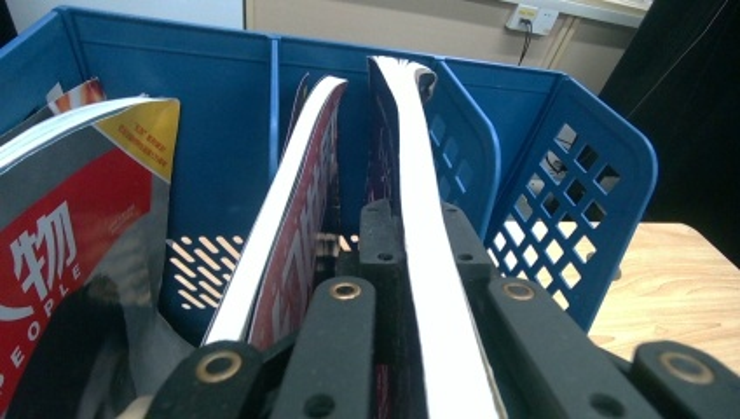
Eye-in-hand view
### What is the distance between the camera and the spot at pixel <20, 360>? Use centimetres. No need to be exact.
12 cm.

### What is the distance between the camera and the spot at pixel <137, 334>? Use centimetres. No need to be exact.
22 cm.

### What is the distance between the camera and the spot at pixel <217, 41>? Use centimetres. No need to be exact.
17 cm.

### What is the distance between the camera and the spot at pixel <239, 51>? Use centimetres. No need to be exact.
17 cm.

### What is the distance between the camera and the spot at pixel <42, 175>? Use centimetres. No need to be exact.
12 cm.

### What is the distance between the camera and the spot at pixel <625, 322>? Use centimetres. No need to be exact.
46 cm.

